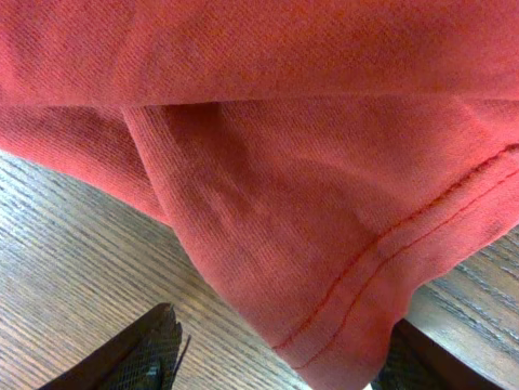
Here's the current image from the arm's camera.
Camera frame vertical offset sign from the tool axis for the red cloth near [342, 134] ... up
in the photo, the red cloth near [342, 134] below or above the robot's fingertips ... above
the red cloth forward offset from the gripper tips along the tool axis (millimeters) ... 10
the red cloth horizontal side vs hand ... right
